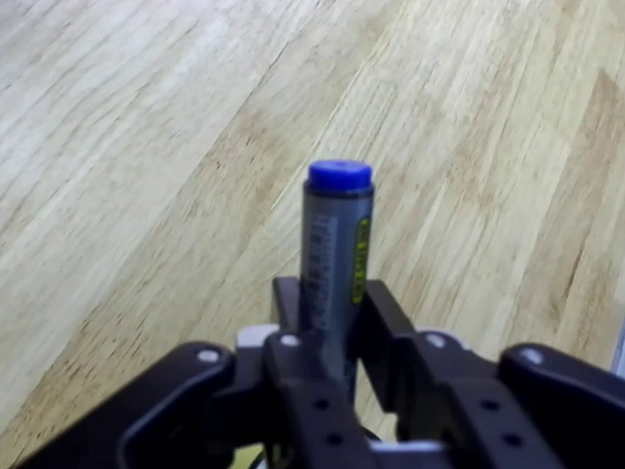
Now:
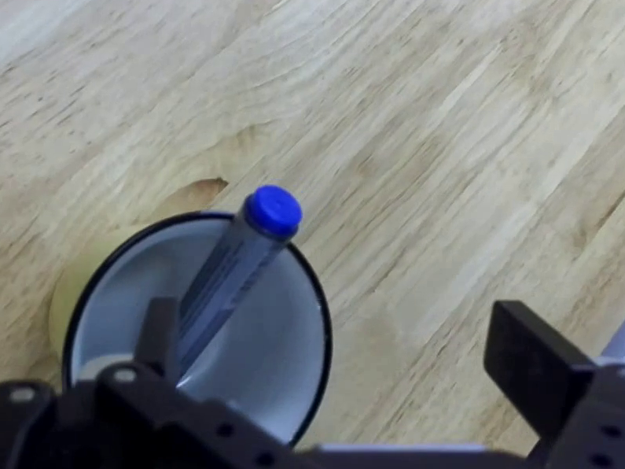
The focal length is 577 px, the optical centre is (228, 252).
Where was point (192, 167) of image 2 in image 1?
hidden
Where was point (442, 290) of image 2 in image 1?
hidden
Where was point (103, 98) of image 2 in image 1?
[161, 324]
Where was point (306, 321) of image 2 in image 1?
out of view
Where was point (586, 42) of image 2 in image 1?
[510, 153]
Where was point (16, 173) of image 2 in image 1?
hidden
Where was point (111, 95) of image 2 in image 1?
[166, 319]
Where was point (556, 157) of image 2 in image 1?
[516, 252]
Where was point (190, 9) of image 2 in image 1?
[210, 230]
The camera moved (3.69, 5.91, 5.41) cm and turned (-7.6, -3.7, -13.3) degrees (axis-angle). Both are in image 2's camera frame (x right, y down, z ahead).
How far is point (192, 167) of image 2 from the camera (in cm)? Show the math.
Same point in image 1: hidden, so can't triangulate
Depth by eye ~ 27.7 cm
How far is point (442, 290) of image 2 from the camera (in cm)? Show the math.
Same point in image 1: hidden, so can't triangulate
Depth by eye ~ 34.7 cm
